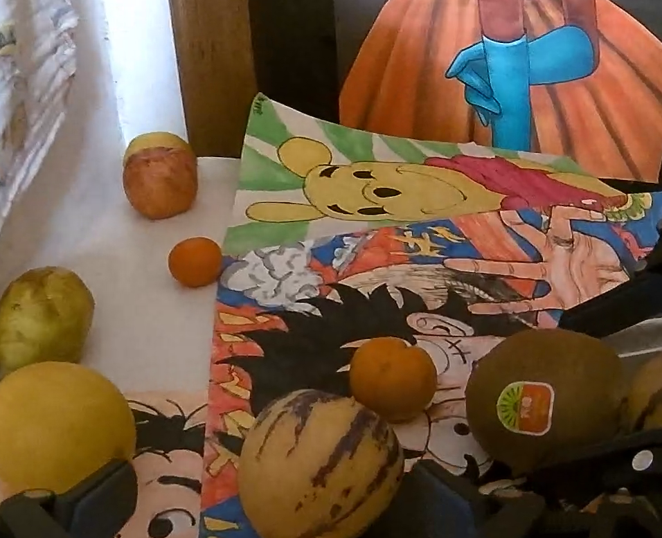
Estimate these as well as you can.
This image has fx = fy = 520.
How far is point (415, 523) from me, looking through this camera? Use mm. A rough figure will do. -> 162 millimetres.
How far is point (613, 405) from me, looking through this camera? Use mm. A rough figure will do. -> 158 millimetres.
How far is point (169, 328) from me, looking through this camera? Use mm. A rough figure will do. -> 271 millimetres.
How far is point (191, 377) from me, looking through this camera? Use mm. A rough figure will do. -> 235 millimetres.
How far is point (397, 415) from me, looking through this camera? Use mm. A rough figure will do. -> 201 millimetres.
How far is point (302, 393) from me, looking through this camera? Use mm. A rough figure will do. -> 157 millimetres.
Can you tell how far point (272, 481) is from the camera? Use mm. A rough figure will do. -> 135 millimetres.
